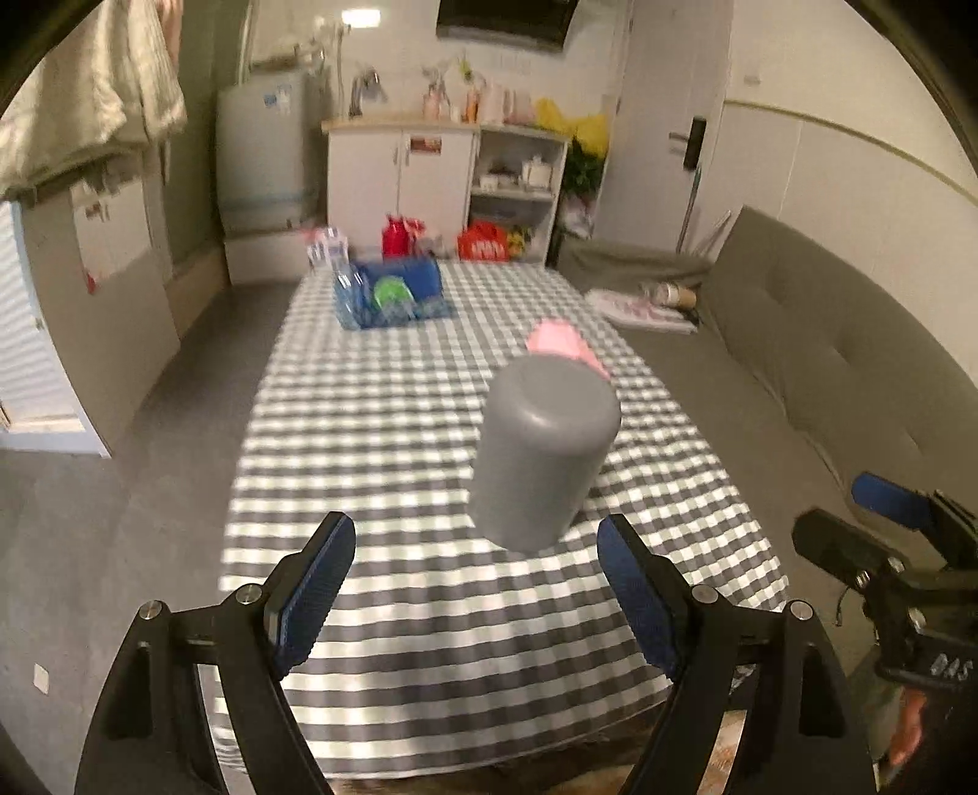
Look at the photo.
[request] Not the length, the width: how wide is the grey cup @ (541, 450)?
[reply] 0.062 m
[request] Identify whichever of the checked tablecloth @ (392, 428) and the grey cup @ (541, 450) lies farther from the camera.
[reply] The checked tablecloth
